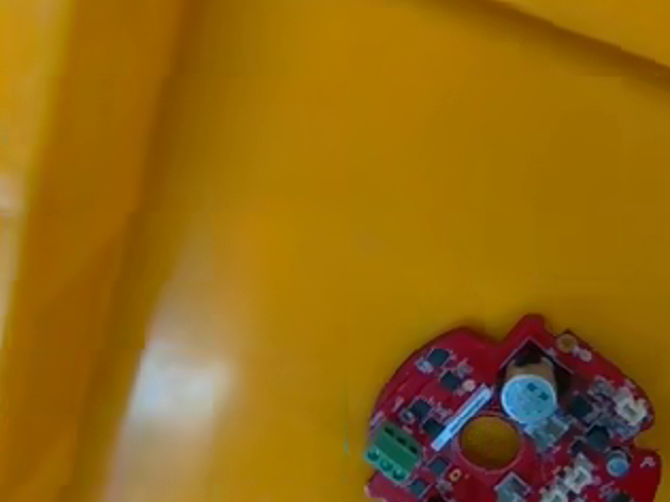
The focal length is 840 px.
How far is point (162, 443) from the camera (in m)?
0.281
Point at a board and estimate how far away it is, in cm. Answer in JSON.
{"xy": [511, 454], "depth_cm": 26.9}
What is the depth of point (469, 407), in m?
0.262
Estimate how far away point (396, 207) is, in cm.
24.8
